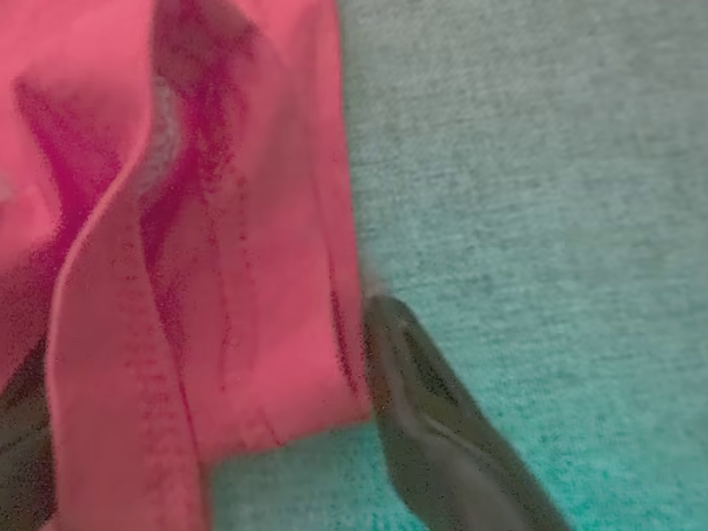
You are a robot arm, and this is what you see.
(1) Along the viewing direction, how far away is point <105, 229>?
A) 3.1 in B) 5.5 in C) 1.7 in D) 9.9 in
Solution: A)
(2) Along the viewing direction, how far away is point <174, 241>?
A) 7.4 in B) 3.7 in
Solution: B)
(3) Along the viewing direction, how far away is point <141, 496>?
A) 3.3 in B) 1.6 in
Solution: A)
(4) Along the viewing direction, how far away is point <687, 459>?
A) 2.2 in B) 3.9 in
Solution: B)
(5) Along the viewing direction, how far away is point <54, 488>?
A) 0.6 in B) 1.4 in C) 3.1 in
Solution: C)
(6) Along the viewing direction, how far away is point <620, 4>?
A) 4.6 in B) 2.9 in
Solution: A)
